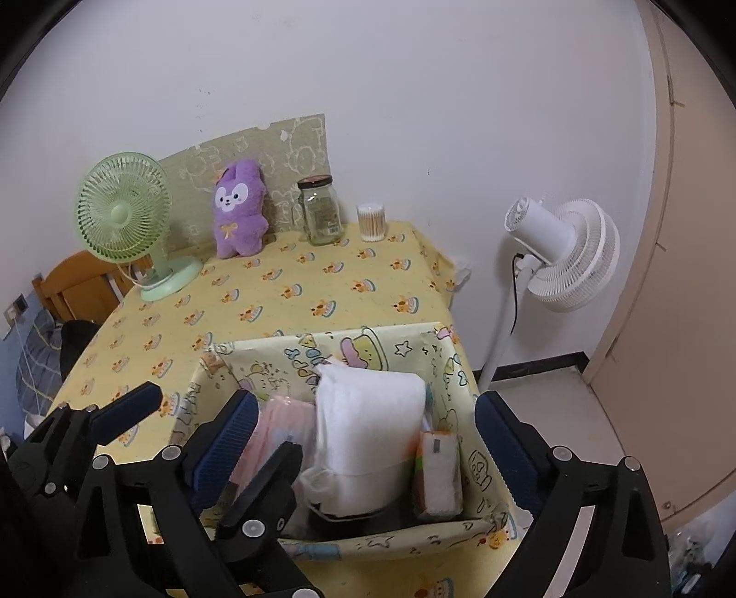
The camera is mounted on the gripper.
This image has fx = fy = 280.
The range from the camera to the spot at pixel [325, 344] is 8.4 inches.
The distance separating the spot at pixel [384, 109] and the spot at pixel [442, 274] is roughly 17.1 inches.
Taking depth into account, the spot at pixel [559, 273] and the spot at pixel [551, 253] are 1.8 inches apart.
